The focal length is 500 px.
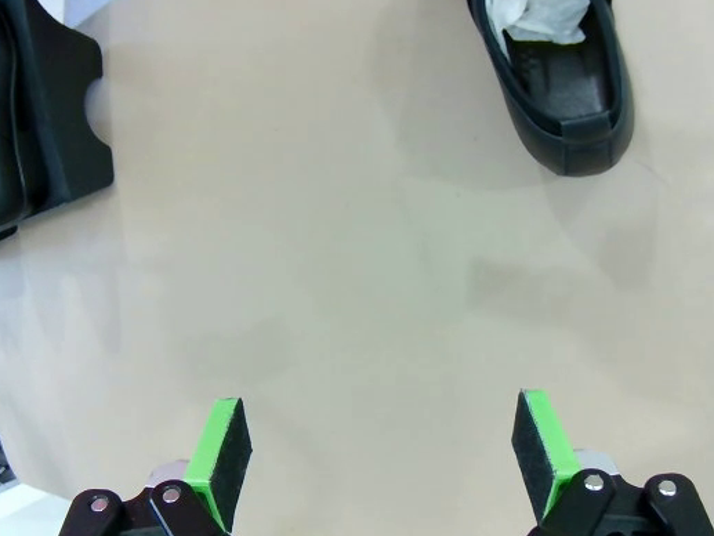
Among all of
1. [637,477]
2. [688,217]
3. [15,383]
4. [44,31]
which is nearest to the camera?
[688,217]

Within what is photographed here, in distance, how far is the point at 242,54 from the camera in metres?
0.390

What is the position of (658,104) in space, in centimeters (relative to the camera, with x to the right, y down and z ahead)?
(19.7, -10.8, 27.6)

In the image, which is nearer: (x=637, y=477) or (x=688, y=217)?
(x=688, y=217)

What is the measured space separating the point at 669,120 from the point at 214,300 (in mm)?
385

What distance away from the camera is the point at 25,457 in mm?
632

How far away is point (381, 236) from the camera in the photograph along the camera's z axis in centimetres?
36.3

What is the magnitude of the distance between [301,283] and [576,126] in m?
0.244

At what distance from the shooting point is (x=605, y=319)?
0.308 metres

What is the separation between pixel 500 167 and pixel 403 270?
10.0cm

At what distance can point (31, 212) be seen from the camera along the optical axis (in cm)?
42.1

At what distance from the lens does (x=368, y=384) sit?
0.382 m

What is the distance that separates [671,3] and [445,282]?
25.9 centimetres

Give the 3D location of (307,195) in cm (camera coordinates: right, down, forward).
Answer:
(-3.8, -5.6, 38.2)

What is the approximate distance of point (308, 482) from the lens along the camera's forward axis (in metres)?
0.417

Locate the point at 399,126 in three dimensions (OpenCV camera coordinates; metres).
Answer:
(0.030, -0.101, 0.347)

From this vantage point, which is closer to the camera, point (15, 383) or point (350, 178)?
point (350, 178)

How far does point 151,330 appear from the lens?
46.7cm

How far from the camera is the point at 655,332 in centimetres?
29.5

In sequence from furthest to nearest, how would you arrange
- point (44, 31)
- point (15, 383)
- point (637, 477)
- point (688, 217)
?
1. point (15, 383)
2. point (44, 31)
3. point (637, 477)
4. point (688, 217)

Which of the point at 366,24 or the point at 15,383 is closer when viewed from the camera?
the point at 366,24

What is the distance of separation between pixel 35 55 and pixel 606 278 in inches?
20.40

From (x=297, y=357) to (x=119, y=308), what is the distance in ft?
0.712
